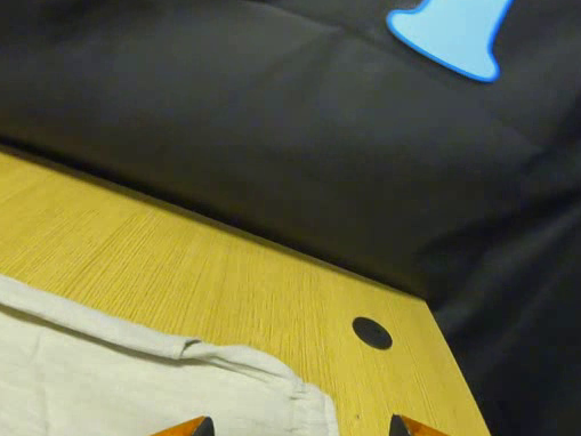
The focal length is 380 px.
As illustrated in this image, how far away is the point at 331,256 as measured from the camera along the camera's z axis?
549mm

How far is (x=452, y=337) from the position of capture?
572 mm

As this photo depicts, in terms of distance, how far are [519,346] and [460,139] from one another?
0.418 meters

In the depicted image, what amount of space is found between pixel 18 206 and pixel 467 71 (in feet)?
1.935

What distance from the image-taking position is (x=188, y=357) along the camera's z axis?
9.47 inches

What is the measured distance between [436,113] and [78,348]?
1.639ft

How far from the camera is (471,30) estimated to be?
39.2 centimetres

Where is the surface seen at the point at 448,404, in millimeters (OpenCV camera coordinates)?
(175, 227, 323)

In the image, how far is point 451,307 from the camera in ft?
1.888

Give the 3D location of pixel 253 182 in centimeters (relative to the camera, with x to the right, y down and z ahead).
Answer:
(-4.9, -5.5, 48.5)

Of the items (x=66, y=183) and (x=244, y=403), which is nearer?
(x=244, y=403)

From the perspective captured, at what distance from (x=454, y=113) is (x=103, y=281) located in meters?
0.484

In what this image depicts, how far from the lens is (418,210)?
0.502 meters

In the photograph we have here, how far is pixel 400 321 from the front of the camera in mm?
477

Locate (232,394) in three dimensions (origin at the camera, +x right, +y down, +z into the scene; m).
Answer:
(-0.043, 0.140, 0.228)

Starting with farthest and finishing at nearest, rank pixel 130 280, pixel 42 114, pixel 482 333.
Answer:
pixel 482 333 → pixel 42 114 → pixel 130 280

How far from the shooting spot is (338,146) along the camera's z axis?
1.514ft

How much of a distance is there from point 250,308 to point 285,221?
0.194 metres

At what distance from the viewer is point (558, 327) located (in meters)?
0.474

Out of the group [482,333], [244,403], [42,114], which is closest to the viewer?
[244,403]

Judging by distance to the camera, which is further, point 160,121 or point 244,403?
point 160,121

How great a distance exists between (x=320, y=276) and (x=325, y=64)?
0.325 m

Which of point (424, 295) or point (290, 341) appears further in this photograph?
point (424, 295)
